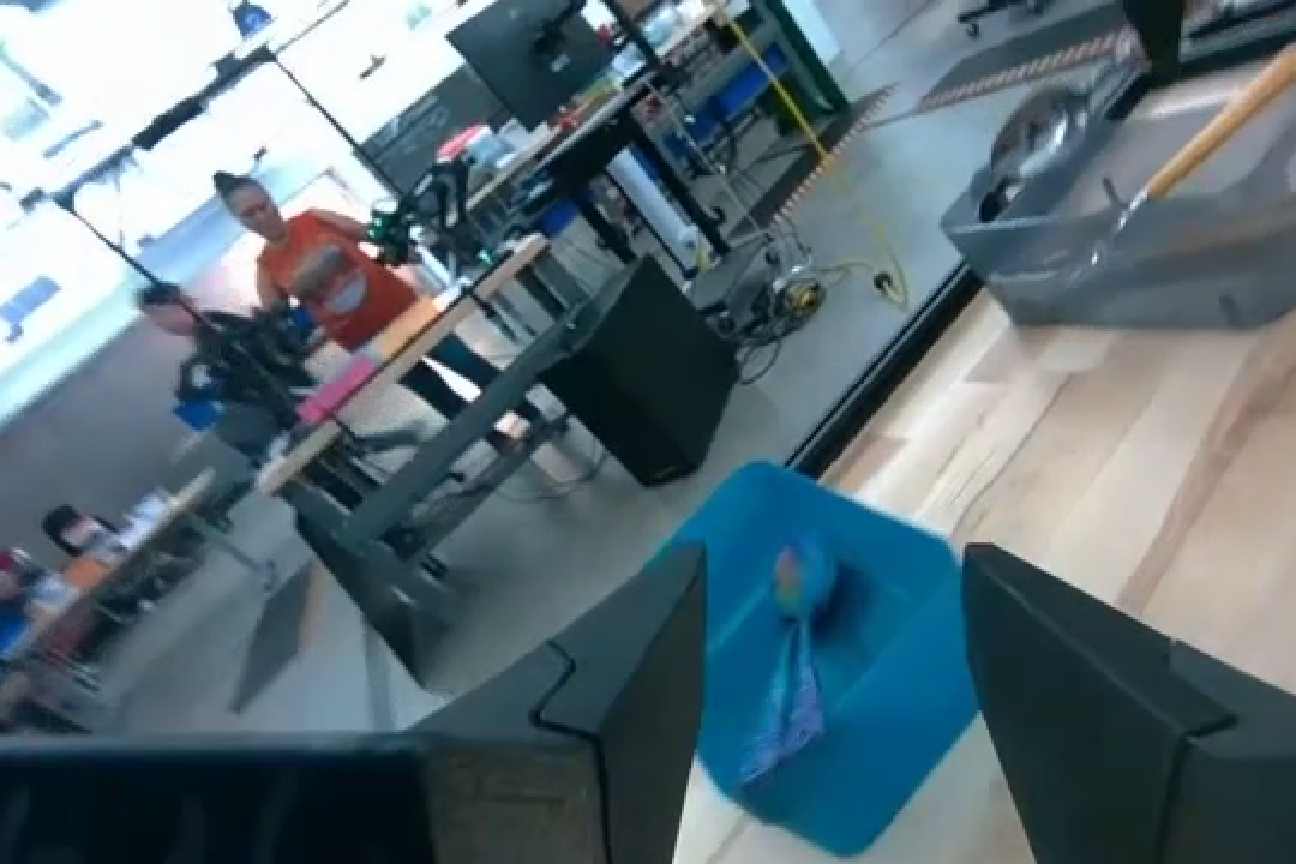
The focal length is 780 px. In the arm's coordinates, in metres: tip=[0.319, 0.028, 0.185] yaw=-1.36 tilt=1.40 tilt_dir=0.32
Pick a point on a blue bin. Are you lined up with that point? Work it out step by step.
Blue bin: at (898, 699)
Spot straight below the gripper: below the picture
Gap right in the picture ≈ -0.052 m
Gap up in the picture ≈ 0.111 m
Picture right, in the arm's axes = (cos(yaw), sin(yaw)) = (cos(-1.36), sin(-1.36)) = (0.209, -0.978)
Picture up, in the arm's axes = (-sin(yaw), cos(yaw)) = (0.978, 0.209)
Move = gap right · picture right + gap up · picture up = -0.052 · (0.209, -0.978) + 0.111 · (0.978, 0.209) = (0.098, 0.074) m
Target = tip + move = (0.319, 0.028) + (0.098, 0.074) = (0.417, 0.102) m
Distance to move = √(0.098² + 0.074²) = 0.123 m
Lined up (within 0.02 m)? 0.123 ≥ 0.02, so no
